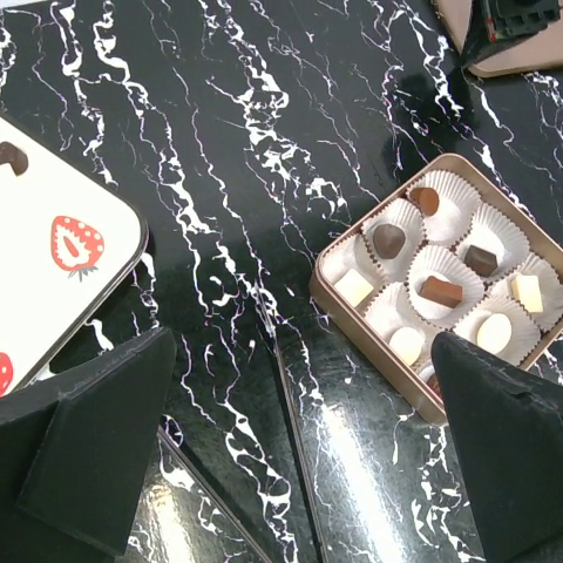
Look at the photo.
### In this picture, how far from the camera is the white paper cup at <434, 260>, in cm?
42.3 centimetres

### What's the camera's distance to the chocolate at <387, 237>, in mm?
427 millimetres

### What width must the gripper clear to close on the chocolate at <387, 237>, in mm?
31 millimetres

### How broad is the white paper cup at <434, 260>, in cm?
6.8 centimetres

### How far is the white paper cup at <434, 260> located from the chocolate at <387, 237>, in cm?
4.8 centimetres

